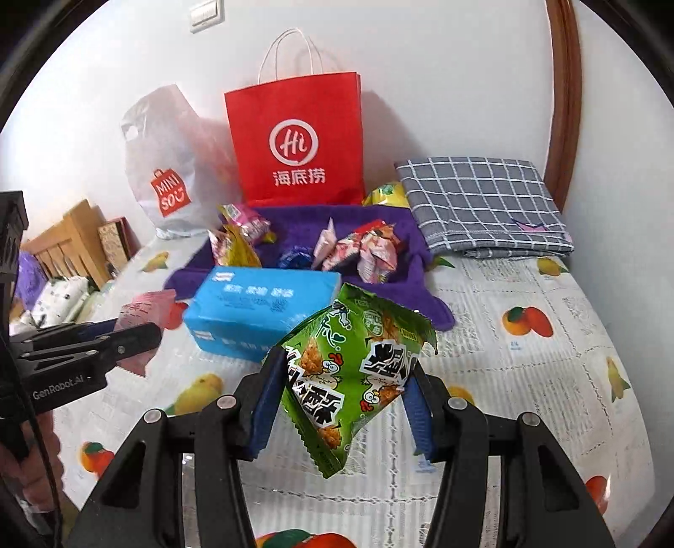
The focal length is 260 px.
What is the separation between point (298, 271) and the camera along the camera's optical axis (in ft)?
0.887

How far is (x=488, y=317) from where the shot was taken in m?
0.279

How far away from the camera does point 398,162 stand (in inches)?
18.31

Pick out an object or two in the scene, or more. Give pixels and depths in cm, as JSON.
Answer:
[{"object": "fruit-print cover", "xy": [527, 380], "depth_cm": 21.0}, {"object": "green snack bag", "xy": [354, 375], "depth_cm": 9.1}, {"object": "folded grey checked cloth", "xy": [480, 202], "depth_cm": 41.4}]

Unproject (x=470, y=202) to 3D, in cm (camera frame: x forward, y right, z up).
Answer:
(41.4, 23.3, 15.4)

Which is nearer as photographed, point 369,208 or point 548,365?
point 548,365

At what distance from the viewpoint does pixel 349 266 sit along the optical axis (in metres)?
0.330

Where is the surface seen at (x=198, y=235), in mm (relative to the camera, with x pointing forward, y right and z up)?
(487, -308, 110)

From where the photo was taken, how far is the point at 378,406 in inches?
3.59

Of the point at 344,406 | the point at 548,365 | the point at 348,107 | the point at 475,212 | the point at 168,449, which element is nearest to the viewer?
the point at 168,449

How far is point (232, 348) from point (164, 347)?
0.116 meters

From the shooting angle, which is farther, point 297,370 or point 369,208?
point 369,208

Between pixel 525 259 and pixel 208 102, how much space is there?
0.723 metres

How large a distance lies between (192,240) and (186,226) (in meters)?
0.040

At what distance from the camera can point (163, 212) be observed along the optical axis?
0.435m

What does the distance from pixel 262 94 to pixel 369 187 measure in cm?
30.8

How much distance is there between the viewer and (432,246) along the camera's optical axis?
0.359 metres

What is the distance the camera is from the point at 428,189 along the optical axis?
1.390 ft
